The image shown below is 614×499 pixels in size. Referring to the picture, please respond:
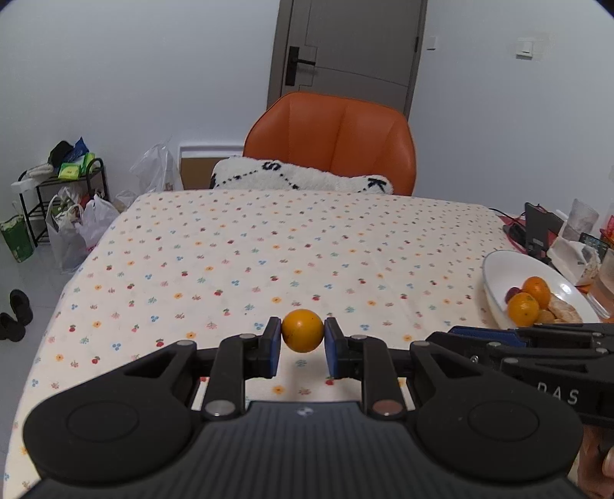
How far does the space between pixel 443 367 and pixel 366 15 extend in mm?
1833

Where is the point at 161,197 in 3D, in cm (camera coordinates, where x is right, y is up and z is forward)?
(-22.5, 9.2, 40.1)

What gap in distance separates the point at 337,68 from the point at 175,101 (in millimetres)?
929

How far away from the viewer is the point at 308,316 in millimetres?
150

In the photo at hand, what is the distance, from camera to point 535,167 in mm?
786

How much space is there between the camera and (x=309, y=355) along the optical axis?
20.7 centimetres

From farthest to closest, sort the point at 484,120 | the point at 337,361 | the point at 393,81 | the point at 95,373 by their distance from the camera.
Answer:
1. the point at 393,81
2. the point at 484,120
3. the point at 95,373
4. the point at 337,361

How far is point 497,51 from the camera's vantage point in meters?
0.81

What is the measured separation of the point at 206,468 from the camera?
39mm

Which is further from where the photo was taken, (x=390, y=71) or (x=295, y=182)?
(x=390, y=71)

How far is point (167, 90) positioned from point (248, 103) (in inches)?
18.73

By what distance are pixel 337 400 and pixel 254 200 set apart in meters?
0.32

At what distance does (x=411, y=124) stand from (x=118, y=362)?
1.87 metres

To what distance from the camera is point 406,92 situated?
4.950ft

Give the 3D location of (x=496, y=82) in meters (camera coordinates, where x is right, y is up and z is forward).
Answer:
(0.850, 0.774, 0.876)

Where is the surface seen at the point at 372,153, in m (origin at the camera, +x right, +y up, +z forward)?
(0.183, 0.283, 0.734)

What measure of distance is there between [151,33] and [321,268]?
5.443 feet

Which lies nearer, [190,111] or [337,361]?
[337,361]

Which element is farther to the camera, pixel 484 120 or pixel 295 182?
pixel 484 120

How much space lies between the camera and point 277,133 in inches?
29.53

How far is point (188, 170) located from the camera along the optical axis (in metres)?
1.47

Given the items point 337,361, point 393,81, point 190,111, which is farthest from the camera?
point 393,81

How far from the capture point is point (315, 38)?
124.3 centimetres
